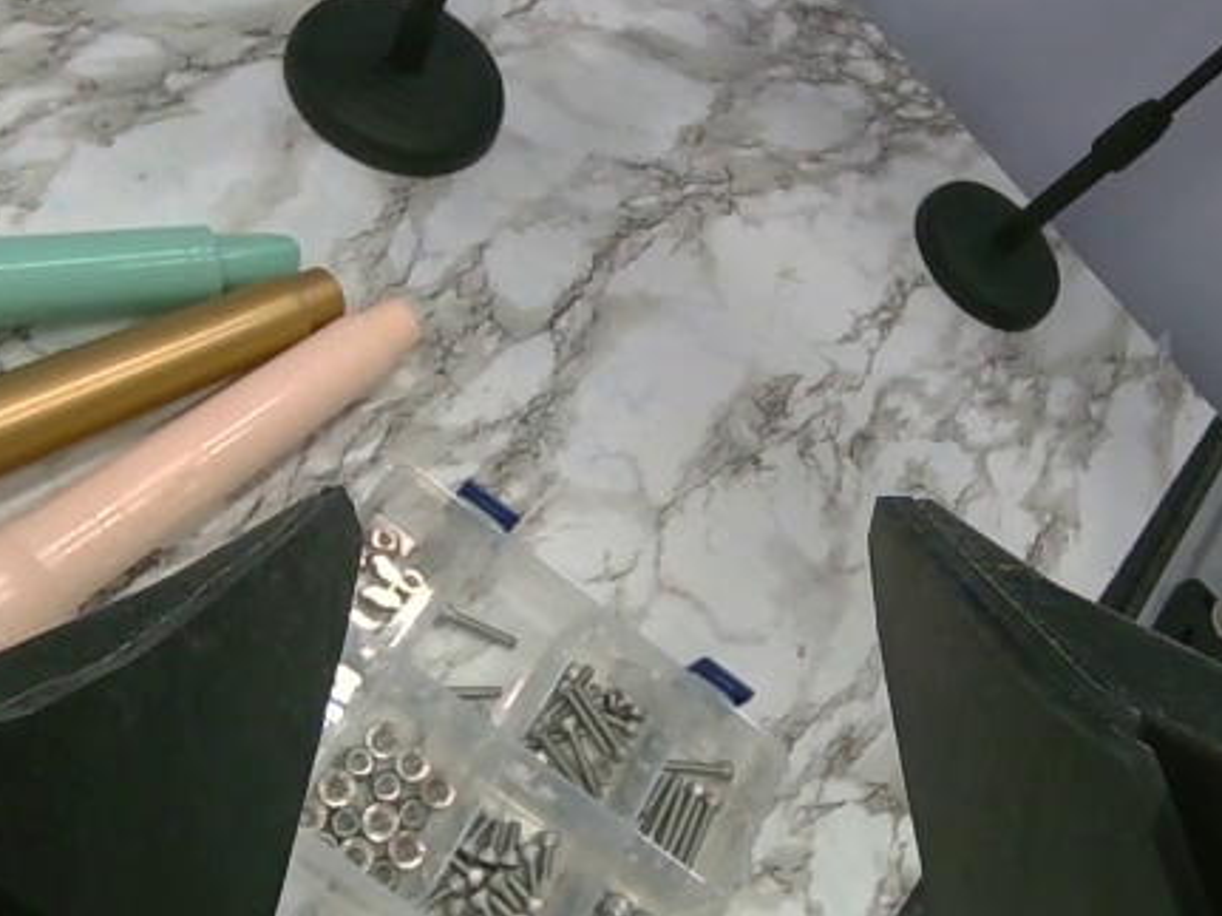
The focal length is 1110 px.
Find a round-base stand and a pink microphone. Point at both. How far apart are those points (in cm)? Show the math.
Round-base stand: at (429, 120), depth ≈ 54.6 cm
Pink microphone: at (9, 585), depth ≈ 33.9 cm
Gap in the image plane ≈ 21.0 cm
Depth gap = 54.6 − 33.9 = 20.7 cm
Total distance = √(gap in the image plane² + depth gap²) = √(21.0² + 20.7²) = 29.5 cm
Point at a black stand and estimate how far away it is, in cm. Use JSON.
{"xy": [985, 248], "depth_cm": 72.0}
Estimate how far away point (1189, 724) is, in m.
0.07
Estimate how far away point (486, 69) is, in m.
0.58
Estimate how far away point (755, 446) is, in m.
0.56
